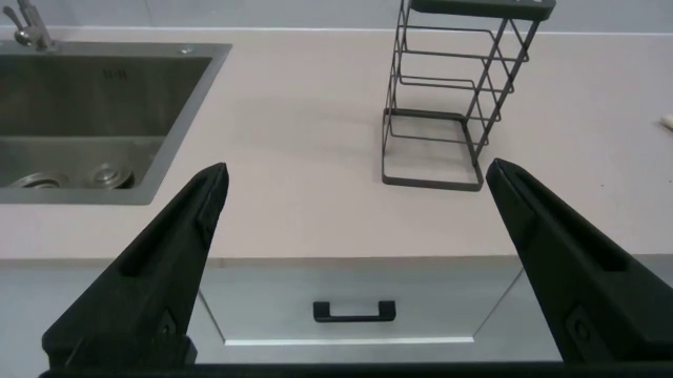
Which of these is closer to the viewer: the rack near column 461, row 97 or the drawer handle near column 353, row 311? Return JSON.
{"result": "drawer handle"}
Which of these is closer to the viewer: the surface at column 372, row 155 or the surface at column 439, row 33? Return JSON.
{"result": "surface at column 372, row 155"}
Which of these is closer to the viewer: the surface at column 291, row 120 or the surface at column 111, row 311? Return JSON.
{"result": "surface at column 111, row 311"}
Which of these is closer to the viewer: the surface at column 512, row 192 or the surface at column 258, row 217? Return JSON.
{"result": "surface at column 512, row 192"}
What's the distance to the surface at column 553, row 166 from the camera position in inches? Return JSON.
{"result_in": 16.1}
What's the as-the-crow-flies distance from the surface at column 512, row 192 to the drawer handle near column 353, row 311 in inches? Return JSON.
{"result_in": 13.1}
